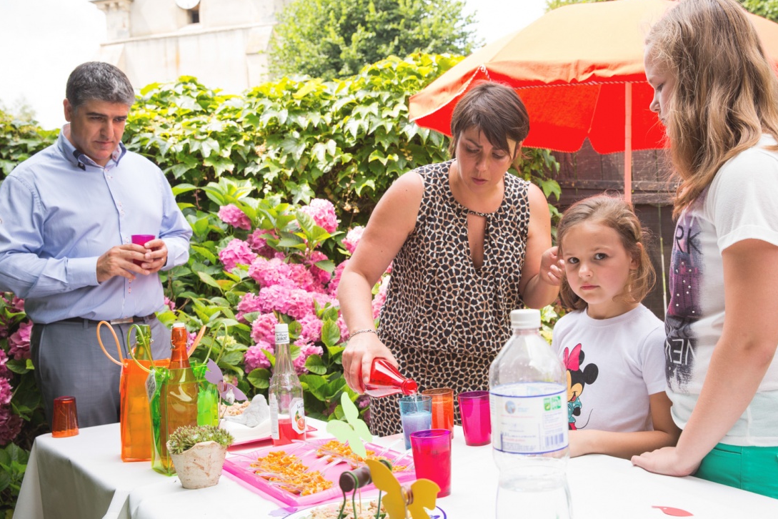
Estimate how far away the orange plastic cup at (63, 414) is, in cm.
192.7
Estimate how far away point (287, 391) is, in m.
1.66
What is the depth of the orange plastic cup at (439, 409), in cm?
147.5
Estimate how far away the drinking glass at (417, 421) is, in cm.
140.9
